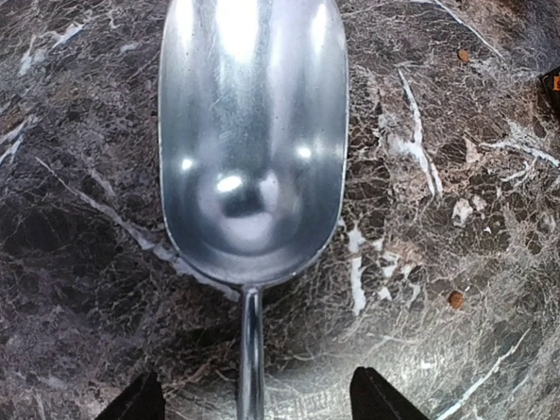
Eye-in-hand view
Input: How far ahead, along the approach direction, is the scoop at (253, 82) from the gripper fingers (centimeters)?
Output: 4.5
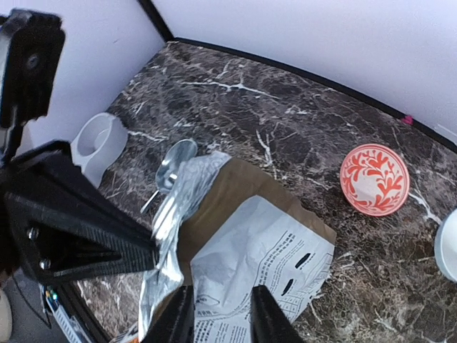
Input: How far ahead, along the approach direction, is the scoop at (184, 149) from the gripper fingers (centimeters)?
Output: 37.0
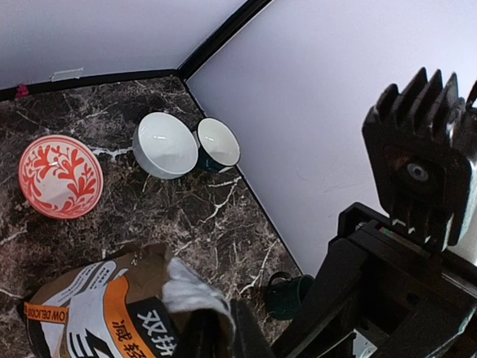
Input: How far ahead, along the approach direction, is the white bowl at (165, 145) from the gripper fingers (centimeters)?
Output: 40.2
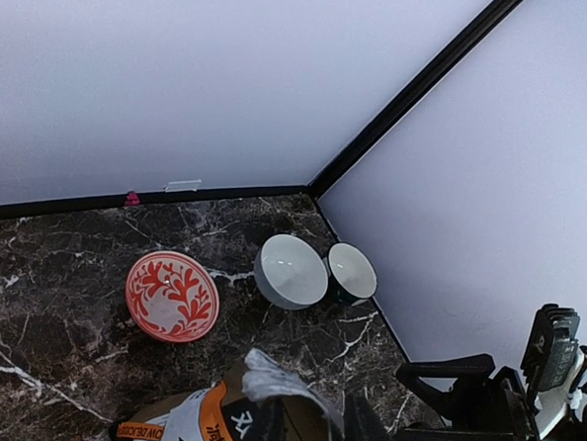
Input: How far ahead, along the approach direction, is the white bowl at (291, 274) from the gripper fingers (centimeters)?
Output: 40.4
